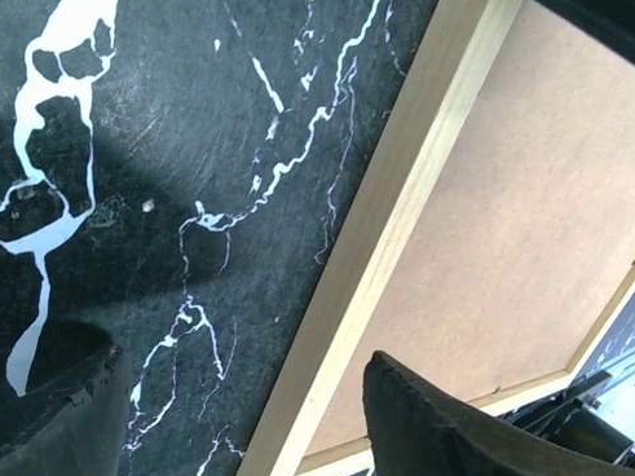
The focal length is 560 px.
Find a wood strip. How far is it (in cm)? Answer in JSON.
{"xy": [479, 3], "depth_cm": 14.6}
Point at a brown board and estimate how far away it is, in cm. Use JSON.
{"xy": [581, 148], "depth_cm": 24.1}
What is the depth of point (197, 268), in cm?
15.3
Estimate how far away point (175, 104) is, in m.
0.12
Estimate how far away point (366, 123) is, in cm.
16.2
